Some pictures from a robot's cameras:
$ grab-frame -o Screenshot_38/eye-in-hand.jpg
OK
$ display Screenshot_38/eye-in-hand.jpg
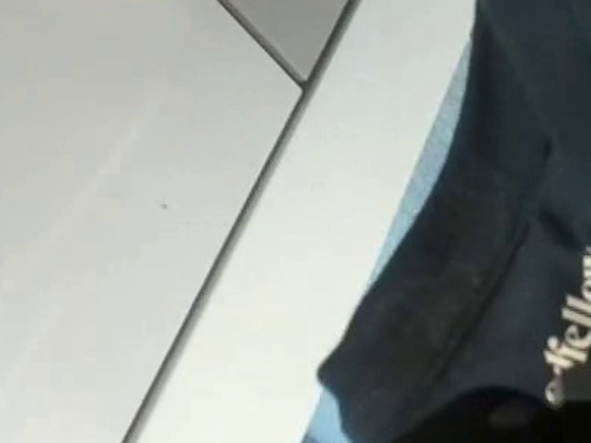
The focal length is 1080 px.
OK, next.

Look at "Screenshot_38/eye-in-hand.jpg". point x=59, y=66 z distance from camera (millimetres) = 570
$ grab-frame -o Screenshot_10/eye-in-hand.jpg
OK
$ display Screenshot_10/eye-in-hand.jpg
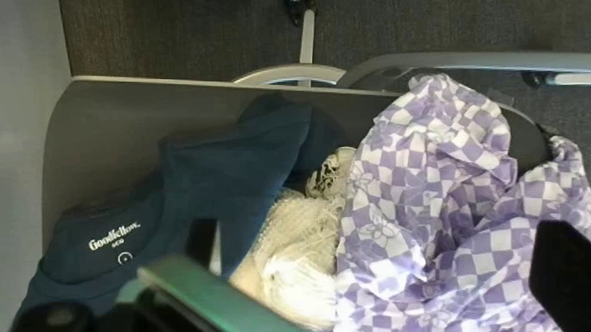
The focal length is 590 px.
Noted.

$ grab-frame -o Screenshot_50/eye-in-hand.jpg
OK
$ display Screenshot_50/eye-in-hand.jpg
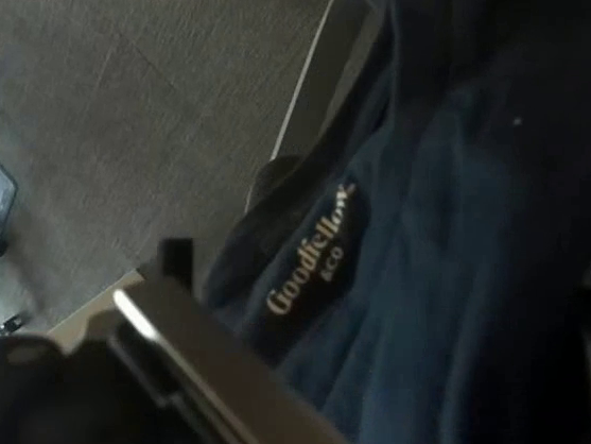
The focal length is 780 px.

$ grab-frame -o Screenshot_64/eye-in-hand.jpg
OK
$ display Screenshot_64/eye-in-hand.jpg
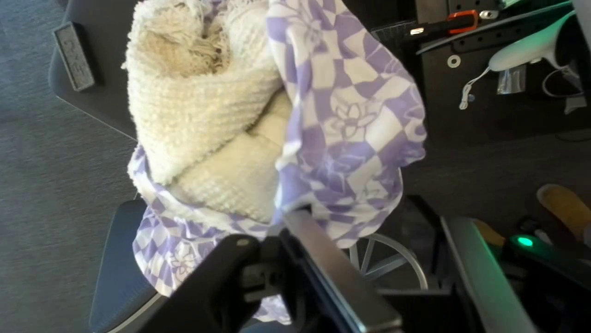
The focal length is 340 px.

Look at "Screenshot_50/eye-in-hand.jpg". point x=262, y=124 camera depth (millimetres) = 1835
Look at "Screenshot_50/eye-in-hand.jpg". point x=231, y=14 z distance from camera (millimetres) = 1727
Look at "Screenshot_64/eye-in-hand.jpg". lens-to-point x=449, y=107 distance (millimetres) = 557
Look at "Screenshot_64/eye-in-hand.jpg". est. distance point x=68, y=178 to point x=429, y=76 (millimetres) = 1774
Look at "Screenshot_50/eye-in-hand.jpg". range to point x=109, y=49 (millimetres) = 2014
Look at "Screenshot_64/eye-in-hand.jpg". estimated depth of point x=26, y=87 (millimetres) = 1618
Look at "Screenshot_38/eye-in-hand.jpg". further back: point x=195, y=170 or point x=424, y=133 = point x=424, y=133
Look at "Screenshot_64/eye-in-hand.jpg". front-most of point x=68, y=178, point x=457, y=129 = point x=457, y=129
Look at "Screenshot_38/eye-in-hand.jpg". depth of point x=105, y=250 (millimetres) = 576
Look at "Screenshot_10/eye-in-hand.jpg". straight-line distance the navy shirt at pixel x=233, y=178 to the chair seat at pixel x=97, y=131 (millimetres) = 137
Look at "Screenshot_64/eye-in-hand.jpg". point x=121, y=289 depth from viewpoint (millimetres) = 324
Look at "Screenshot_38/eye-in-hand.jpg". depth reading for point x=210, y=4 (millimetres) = 643
